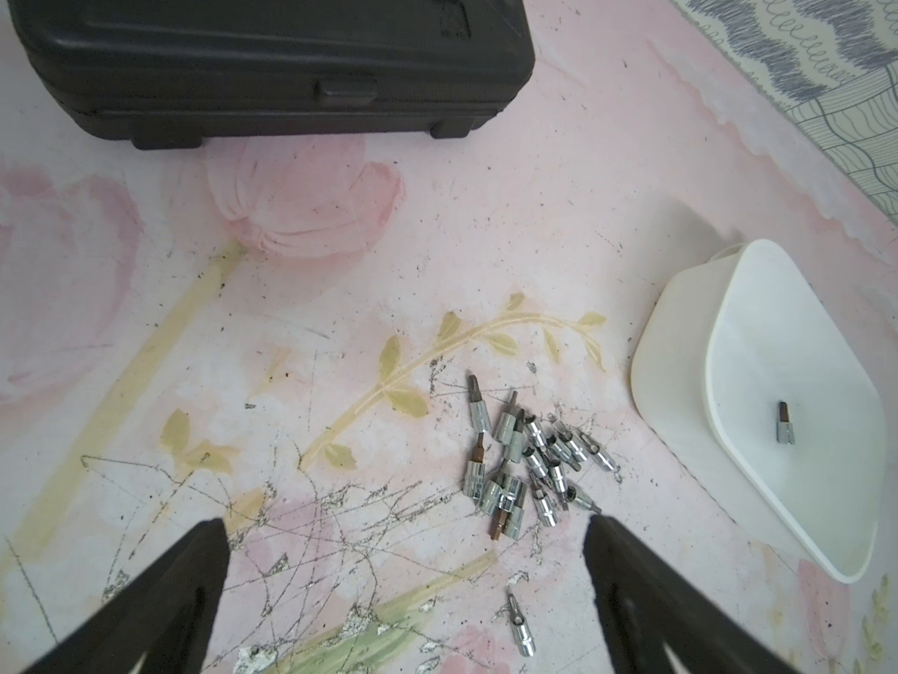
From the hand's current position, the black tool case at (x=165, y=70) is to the left.
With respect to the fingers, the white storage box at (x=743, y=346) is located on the right.
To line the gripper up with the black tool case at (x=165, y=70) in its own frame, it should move 9.0 cm to the left and 10.3 cm up.
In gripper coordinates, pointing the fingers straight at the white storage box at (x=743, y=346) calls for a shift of 32.1 cm to the right and 9.3 cm down.
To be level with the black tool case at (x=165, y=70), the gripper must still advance 10.6 cm.
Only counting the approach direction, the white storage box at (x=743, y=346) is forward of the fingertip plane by 25.3 cm.
